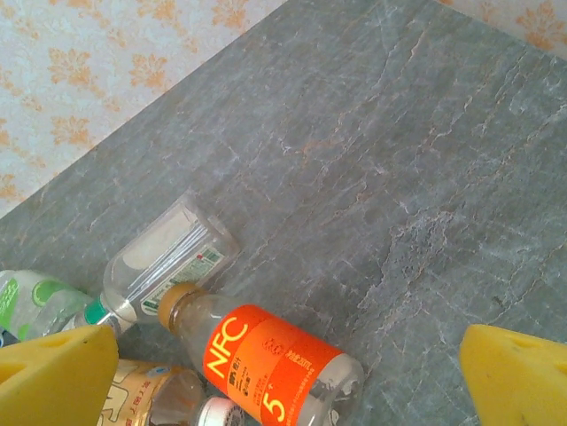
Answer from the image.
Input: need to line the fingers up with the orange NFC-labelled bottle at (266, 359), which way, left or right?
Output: I'd say left.
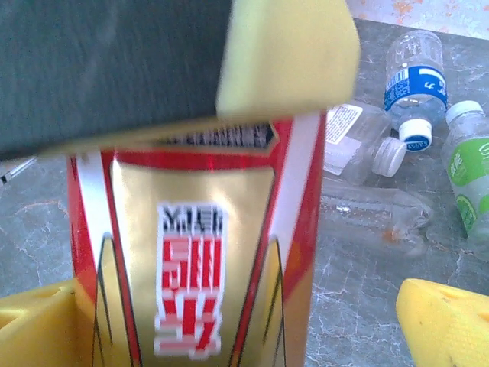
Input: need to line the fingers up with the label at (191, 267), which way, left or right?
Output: I'd say left.
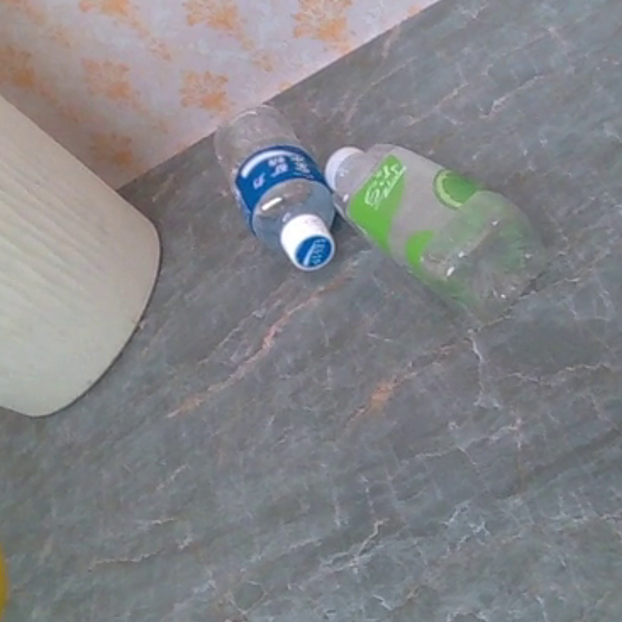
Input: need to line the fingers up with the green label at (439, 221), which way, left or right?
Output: I'd say right.
